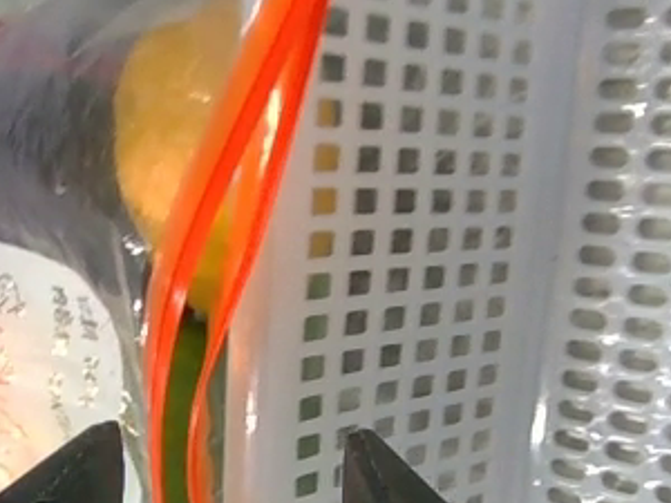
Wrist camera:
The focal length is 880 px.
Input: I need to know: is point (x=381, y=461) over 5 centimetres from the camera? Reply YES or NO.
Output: YES
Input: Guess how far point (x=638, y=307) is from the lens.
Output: about 26.0 centimetres
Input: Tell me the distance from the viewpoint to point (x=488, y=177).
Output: about 25.5 centimetres
